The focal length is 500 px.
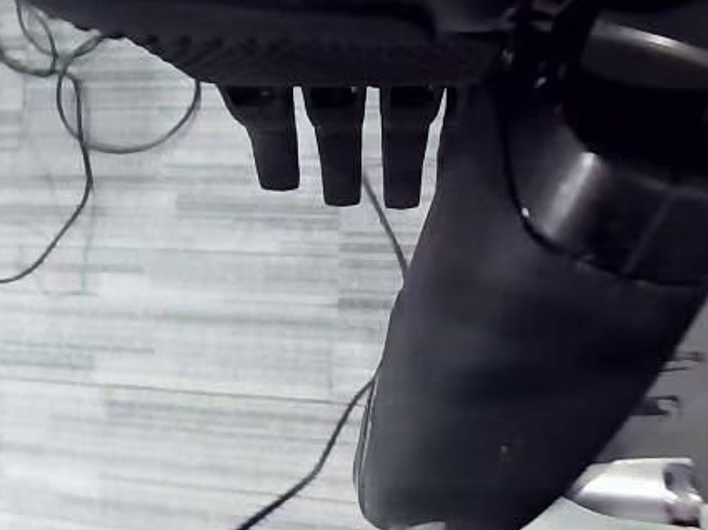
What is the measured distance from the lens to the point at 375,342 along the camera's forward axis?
680 millimetres

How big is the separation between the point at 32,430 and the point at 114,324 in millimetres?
207

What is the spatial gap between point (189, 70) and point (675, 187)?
7.0cm

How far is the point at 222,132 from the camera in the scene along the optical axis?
740 millimetres

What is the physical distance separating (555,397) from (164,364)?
76.1 cm

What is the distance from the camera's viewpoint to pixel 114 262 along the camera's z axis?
79.0cm

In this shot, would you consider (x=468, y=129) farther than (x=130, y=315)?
No

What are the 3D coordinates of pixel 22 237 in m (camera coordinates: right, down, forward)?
(-0.504, -0.044, 0.833)

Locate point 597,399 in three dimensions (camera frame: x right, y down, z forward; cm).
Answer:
(4.0, 2.2, 7.9)

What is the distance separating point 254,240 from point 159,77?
279 mm

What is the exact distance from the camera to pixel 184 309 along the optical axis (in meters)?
0.759

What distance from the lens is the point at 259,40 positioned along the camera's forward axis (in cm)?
6.7

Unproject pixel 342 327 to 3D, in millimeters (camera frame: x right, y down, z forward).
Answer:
(-16, 84, 690)

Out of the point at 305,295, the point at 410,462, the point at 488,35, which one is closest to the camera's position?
the point at 488,35

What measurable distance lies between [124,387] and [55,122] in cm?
41.6

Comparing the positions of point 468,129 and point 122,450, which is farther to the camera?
point 122,450

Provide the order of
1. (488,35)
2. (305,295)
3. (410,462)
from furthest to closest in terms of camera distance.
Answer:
(305,295) > (410,462) > (488,35)

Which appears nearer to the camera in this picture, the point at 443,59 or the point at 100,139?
the point at 443,59

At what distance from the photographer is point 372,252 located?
0.675m

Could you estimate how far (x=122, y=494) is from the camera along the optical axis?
0.782 m

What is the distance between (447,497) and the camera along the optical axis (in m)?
0.112

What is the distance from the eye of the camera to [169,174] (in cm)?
76.4

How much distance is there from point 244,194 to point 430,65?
68.4 cm
